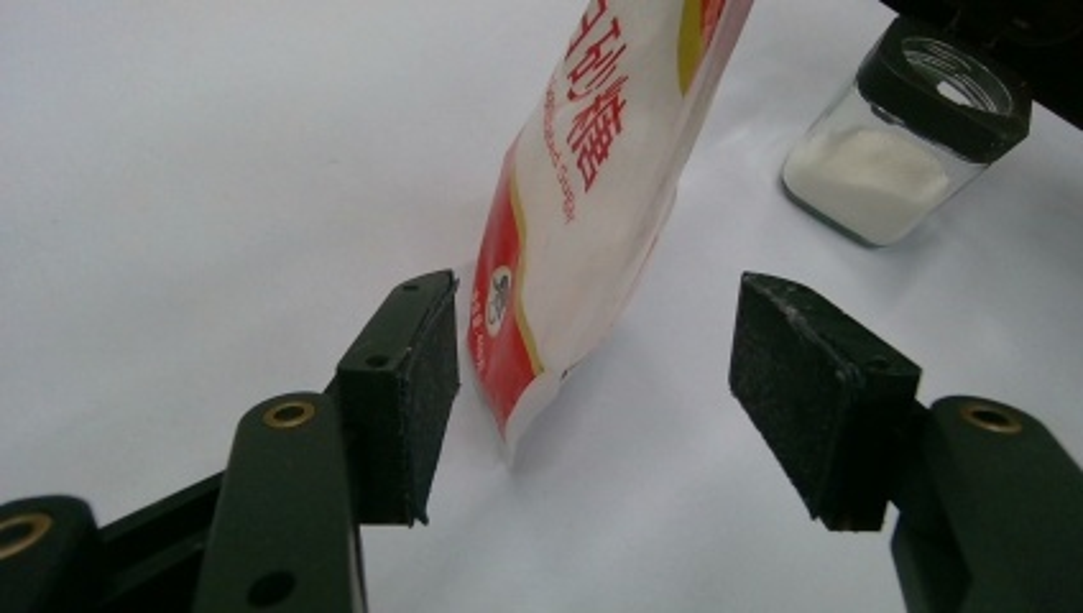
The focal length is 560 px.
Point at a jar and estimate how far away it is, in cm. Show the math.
Position in the image: (925, 118)
Opposite edges: (845, 90), (963, 184)
Span in the image = √((963 - 845)² + (184 - 90)²) = 151 px
True span ≈ 6.9 cm
Depth = focal length × true span / span in the image = 560 × 6.9 / 151 = 25.6 cm
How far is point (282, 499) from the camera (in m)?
0.06
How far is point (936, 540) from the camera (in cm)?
6.4
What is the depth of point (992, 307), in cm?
30.2
